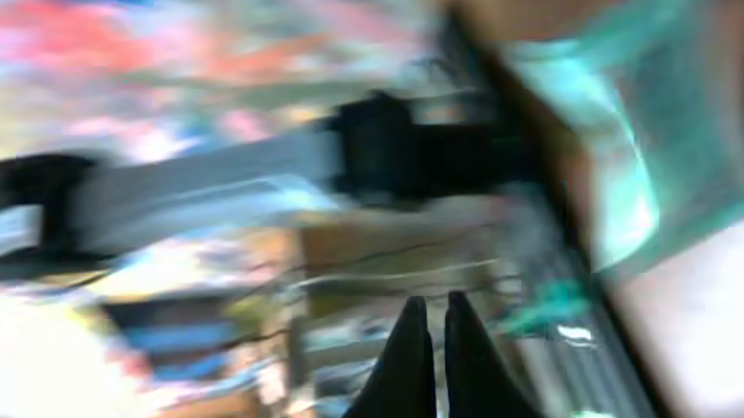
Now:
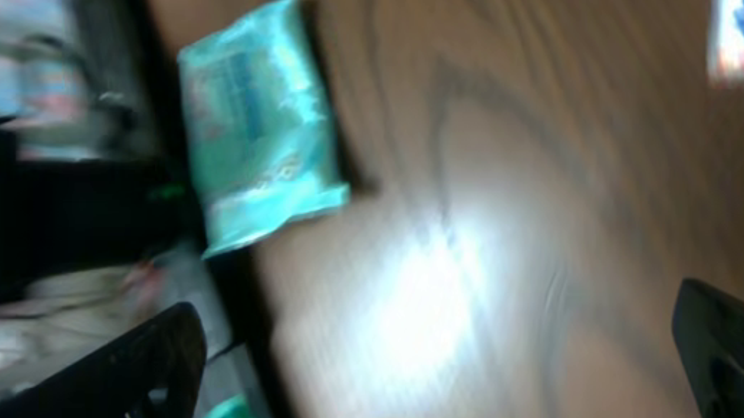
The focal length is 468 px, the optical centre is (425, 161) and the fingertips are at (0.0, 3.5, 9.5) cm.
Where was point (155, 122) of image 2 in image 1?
[499, 99]
